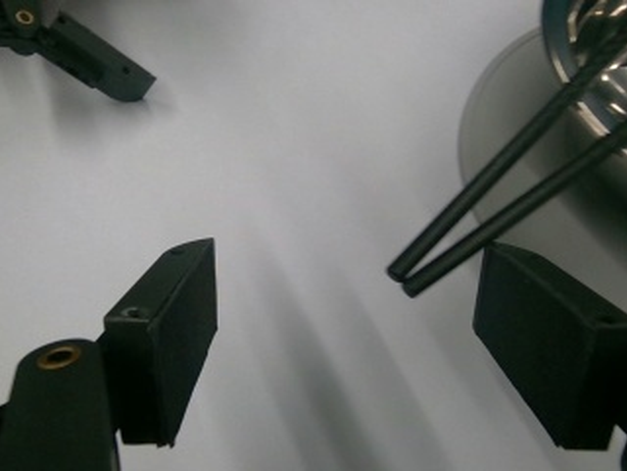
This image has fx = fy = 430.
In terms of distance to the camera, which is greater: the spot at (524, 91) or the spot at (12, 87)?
spot at (12, 87)
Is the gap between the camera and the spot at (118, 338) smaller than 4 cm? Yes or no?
no
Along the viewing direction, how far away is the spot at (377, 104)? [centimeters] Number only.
18.2
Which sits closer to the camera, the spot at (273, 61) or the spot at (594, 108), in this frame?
spot at (594, 108)
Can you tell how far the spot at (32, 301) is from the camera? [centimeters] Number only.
15.5
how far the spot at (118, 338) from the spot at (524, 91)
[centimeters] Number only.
17.6
